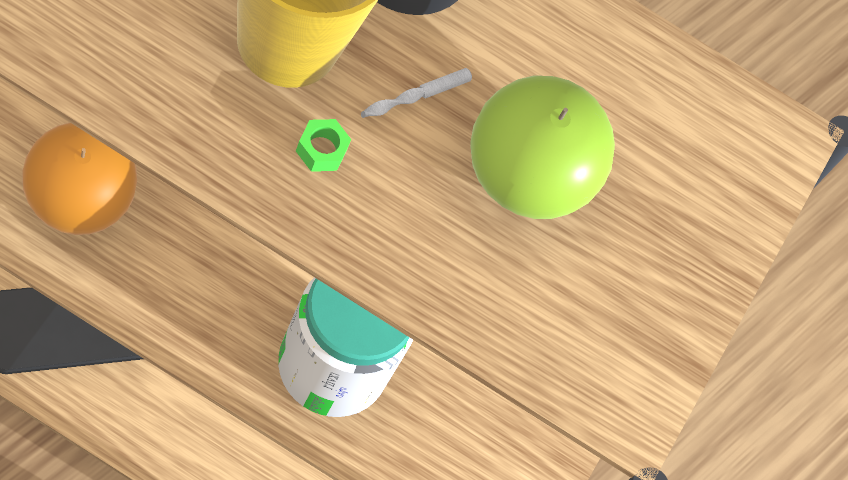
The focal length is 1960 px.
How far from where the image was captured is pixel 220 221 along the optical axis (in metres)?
1.369

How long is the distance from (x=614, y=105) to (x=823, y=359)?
667 mm

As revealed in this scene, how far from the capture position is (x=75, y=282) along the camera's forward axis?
1329mm

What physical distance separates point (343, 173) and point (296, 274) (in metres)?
0.278

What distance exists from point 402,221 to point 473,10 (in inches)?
5.76

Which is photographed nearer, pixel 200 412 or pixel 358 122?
pixel 358 122

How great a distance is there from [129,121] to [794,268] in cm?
85.8

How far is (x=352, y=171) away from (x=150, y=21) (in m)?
0.143

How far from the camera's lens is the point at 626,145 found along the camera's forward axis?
1.145m

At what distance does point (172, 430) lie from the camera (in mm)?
1587

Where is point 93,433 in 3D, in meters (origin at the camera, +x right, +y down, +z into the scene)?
(-0.265, 0.155, 1.572)

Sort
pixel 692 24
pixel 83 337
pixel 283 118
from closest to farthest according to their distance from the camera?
pixel 283 118 → pixel 83 337 → pixel 692 24

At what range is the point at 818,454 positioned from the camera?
170.9 cm

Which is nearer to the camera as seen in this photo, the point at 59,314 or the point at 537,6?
the point at 537,6

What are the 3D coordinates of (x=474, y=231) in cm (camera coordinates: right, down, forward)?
(2.8, -0.5, 110.2)

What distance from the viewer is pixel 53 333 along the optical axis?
158.9 centimetres

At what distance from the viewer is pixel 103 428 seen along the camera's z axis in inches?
62.04

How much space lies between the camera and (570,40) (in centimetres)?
116.5

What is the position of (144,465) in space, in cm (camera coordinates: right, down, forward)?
(-22.4, 18.1, 157.1)

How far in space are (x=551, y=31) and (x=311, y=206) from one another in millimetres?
190

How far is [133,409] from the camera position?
1.587 m

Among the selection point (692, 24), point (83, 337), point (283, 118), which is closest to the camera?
point (283, 118)
